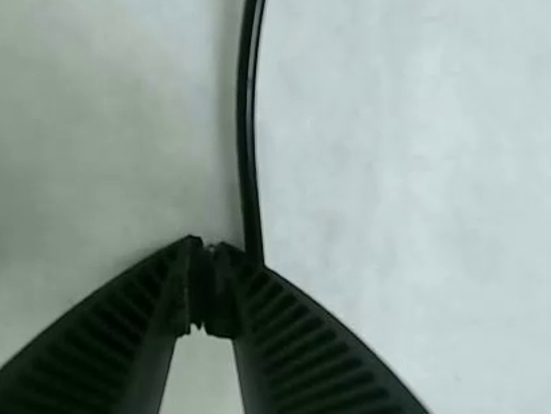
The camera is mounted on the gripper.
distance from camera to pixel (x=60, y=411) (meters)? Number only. 0.084
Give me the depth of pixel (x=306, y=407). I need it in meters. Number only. 0.089
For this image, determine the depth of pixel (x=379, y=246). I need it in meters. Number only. 0.140
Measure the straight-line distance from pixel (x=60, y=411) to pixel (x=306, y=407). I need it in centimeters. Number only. 3.5
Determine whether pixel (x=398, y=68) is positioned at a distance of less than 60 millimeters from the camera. no
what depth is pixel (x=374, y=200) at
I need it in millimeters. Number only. 134
